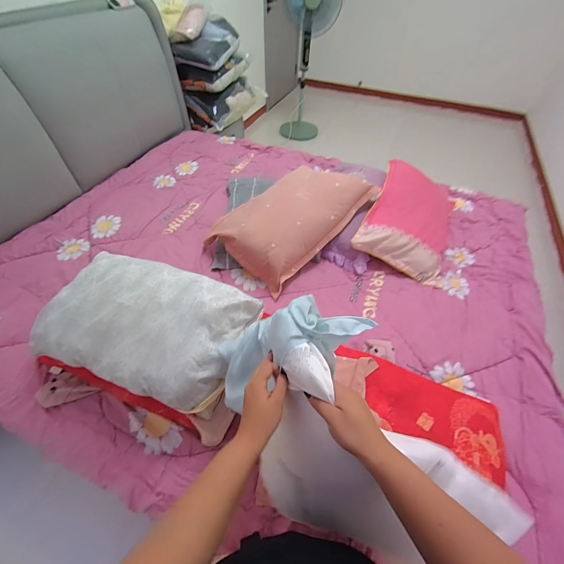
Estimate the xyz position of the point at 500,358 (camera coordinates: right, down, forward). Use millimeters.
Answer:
(715, 248, 930)

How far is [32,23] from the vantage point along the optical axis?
1.175m

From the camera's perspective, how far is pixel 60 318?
2.447 ft

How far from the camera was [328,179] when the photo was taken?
3.775ft

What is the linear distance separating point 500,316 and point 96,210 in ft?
5.828

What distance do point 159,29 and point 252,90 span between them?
2.345ft

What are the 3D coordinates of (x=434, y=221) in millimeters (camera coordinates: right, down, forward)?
(633, -253, 1181)

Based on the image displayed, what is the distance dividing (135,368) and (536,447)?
1032mm

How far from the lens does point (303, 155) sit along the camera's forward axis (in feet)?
5.627

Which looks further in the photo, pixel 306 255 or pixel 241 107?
pixel 241 107

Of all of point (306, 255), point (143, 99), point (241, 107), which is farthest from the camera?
point (241, 107)

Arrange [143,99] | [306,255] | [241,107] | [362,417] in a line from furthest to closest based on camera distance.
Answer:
[241,107] > [143,99] > [306,255] > [362,417]

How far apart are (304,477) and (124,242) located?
3.898 feet

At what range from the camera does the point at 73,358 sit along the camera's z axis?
70.1 cm

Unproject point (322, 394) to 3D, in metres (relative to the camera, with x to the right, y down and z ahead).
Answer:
(0.056, 0.153, 0.388)

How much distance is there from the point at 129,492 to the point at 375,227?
45.19 inches

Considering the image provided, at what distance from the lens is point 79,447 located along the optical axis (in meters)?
0.761

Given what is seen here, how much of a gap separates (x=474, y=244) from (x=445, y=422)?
880 mm

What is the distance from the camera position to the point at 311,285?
44.61 inches

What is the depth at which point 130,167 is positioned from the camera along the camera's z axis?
1603 millimetres

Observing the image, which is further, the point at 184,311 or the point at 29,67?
the point at 29,67

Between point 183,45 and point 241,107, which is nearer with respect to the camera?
point 183,45

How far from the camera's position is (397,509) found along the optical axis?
0.317 meters
